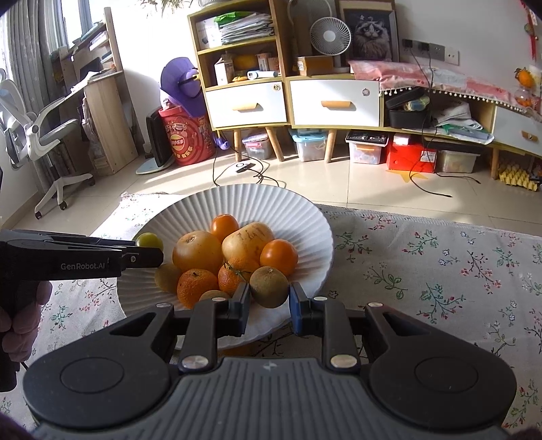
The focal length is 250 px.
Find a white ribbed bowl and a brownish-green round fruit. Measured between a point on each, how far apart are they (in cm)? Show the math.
White ribbed bowl: at (294, 220), depth ≈ 24.9 cm
Brownish-green round fruit: at (270, 289), depth ≈ 13.5 cm
Gap across the image ≈ 4.8 cm
Depth gap = 24.9 − 13.5 = 11.4 cm
Distance = √(gap across the image² + depth gap²) = √(4.8² + 11.4²) = 12.4 cm
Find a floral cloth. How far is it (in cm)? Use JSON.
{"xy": [473, 281], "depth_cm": 18.2}
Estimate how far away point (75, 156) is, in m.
1.447
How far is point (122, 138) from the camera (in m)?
1.477
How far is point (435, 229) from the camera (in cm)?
24.5
